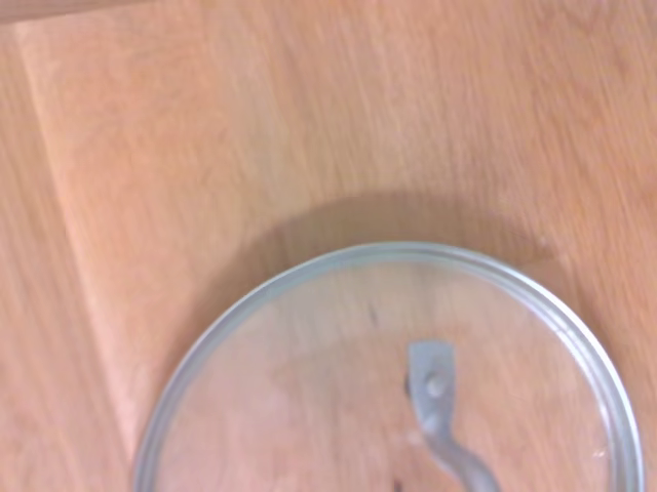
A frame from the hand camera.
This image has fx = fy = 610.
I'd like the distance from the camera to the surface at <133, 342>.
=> 19.2 cm.
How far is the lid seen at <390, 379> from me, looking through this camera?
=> 20.7 cm.
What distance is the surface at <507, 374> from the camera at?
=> 21.5 cm.
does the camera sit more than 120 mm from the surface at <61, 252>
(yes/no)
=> Yes.
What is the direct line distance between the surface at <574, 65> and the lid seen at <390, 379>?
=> 12.8 cm.
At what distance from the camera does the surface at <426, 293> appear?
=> 20.9 cm.
